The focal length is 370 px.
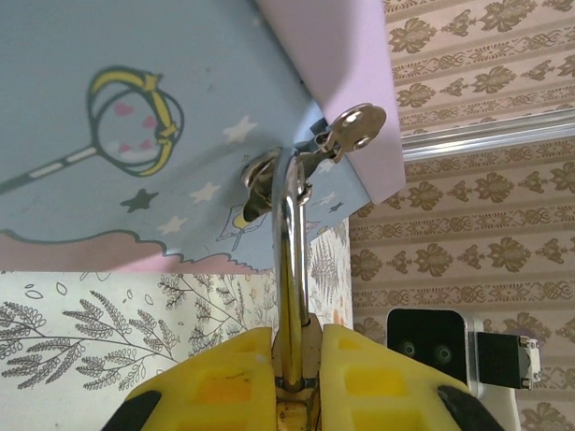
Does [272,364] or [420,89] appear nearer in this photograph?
[272,364]

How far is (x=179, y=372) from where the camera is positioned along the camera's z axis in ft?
0.230

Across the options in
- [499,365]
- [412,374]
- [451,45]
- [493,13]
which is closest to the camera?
[412,374]

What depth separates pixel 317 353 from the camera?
77 millimetres

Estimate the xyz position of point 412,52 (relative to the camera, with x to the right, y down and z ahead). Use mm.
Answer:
(207, -269, 595)

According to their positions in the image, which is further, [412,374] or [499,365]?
[499,365]

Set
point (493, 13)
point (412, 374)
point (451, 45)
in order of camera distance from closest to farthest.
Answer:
1. point (412, 374)
2. point (493, 13)
3. point (451, 45)

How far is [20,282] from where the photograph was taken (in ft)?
0.399

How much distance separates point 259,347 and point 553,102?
83.5cm

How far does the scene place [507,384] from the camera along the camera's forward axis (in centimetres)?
15.7

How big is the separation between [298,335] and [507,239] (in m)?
0.739

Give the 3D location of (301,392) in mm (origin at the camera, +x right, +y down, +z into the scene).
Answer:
(3, 35, 72)

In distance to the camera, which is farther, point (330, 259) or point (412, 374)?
point (330, 259)

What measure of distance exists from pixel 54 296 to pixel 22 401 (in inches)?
1.33

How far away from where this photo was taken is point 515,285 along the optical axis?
652mm

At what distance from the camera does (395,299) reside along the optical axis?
28.11 inches

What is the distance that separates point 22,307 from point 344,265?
1.852 ft

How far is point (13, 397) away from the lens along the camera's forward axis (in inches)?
4.57

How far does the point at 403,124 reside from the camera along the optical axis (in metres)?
0.767

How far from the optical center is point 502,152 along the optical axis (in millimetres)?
750

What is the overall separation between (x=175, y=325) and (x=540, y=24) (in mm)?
658

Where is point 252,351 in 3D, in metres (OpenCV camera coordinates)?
(-0.007, 0.029, 0.078)

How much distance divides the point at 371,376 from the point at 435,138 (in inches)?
31.60
